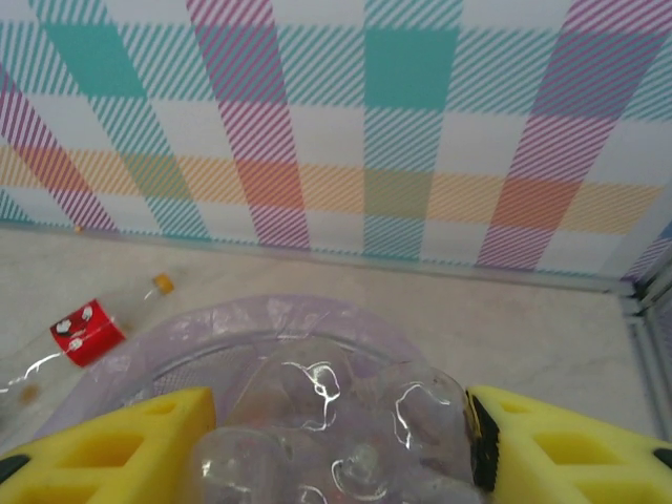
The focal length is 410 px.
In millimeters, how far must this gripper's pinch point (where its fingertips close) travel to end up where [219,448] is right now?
30

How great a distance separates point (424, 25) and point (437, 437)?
0.394 m

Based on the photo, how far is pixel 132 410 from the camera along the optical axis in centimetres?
7.9

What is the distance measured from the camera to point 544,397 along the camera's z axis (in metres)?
0.505

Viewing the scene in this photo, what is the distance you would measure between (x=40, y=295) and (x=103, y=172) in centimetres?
22.0

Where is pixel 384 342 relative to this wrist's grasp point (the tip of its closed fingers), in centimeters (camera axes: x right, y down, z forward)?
(3.2, 2.0, 16.2)

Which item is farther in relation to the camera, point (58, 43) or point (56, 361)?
point (56, 361)

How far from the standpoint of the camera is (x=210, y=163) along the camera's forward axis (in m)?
0.566

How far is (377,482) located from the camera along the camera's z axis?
7.1cm

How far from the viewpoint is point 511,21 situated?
1.194 ft

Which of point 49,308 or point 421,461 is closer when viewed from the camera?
point 421,461

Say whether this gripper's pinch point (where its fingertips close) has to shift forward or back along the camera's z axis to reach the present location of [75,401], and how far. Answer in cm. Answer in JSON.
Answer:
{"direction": "forward", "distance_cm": 12.7}

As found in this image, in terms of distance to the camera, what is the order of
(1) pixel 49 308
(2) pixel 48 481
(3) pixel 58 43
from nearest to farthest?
(2) pixel 48 481 < (3) pixel 58 43 < (1) pixel 49 308

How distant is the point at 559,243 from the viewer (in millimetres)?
576

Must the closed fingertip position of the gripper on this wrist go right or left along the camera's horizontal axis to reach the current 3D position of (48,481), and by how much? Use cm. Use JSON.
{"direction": "left", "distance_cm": 4.1}

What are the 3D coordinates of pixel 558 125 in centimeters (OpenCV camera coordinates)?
(24.2, -13.6, 43.6)

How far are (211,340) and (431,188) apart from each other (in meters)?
0.375

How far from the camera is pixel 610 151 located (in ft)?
1.480

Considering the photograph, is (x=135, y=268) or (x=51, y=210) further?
(x=51, y=210)

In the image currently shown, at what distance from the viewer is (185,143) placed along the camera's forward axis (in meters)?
0.543

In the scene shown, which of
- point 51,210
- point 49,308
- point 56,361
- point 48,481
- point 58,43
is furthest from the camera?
point 51,210

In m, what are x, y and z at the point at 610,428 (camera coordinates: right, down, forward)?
(0.048, 0.030, 0.069)

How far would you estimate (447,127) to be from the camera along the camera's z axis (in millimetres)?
461

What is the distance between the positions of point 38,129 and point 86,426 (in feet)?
2.126

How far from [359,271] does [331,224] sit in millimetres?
84

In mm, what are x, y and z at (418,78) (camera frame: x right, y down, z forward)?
(89, -179, 420)

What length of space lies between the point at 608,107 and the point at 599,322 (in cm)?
29.6
